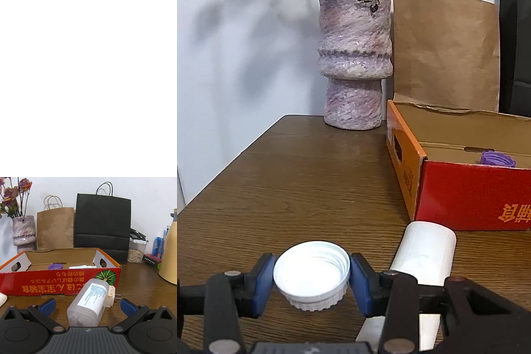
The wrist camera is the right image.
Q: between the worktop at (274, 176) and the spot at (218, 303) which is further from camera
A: The worktop at (274, 176)
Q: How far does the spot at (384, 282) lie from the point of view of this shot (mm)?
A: Approximately 106 millimeters
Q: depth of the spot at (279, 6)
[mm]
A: Approximately 546 millimeters
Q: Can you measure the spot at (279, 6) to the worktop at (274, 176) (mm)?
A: Approximately 412 millimeters
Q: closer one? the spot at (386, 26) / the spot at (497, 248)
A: The spot at (497, 248)
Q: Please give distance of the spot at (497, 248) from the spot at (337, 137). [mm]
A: Approximately 318 millimeters
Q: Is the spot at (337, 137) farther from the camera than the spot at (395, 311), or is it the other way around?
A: The spot at (337, 137)
